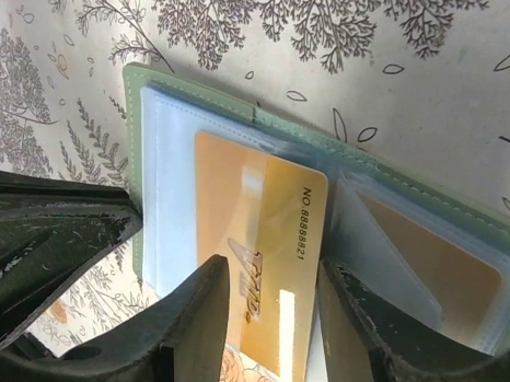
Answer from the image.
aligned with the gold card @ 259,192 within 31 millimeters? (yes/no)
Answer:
yes
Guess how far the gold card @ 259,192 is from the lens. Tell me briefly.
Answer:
The camera is 152 millimeters from the gold card @ 259,192.
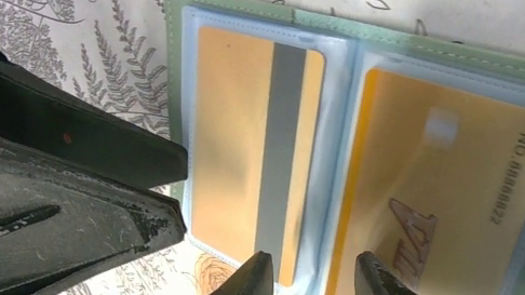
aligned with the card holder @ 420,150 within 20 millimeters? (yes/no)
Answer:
no
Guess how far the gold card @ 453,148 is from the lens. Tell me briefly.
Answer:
The camera is 123 millimeters from the gold card @ 453,148.
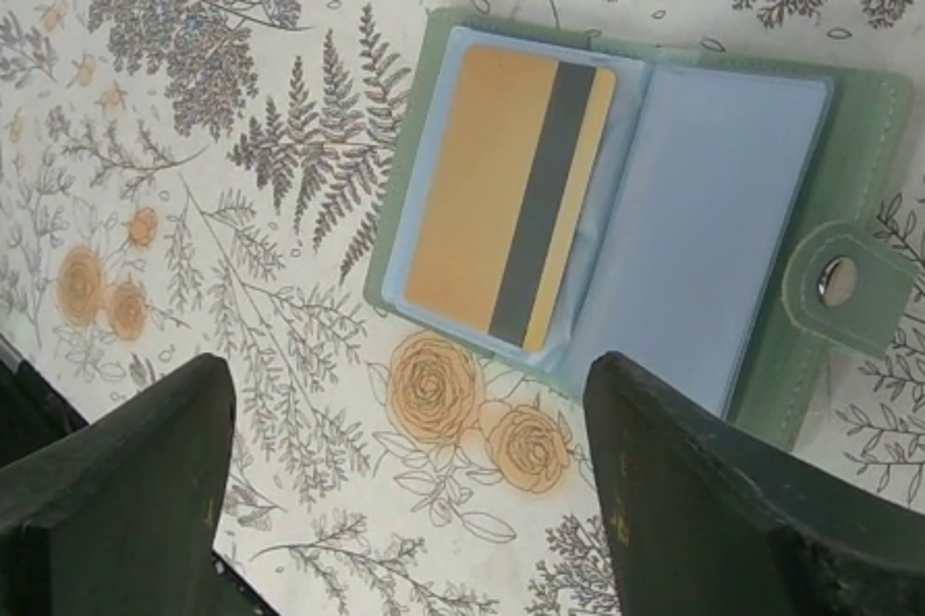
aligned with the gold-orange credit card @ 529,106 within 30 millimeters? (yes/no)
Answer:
no
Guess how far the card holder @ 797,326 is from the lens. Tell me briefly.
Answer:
The camera is 205 millimeters from the card holder @ 797,326.
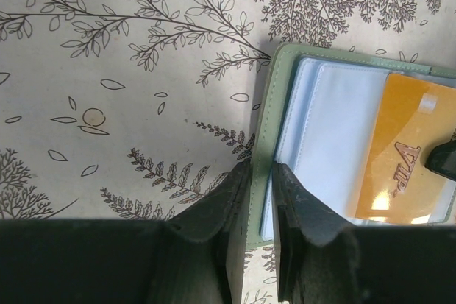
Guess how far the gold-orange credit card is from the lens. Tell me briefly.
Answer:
The camera is 173 millimeters from the gold-orange credit card.
